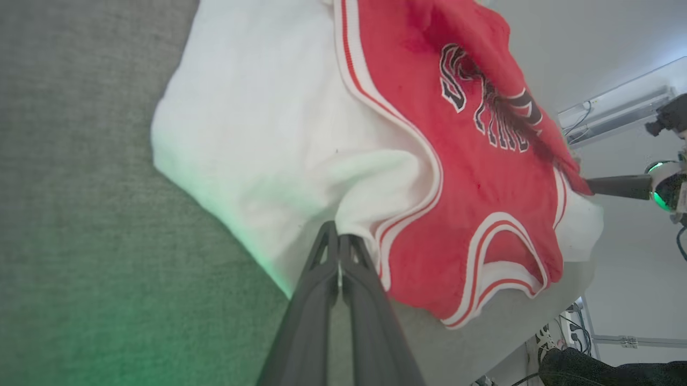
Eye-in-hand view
From the viewpoint of this photo, the spot at (151, 26) is 9.7 cm away.
The range from the camera to the spot at (275, 205) is 9.9 cm.
The distance separating the spot at (391, 141) and the spot at (318, 210) is roughly 6.0 cm.
The camera's distance to the spot at (94, 53) comes out to 8.5 cm.
The spot at (391, 141) is farther from the camera than the spot at (196, 238) by 4.6 cm.
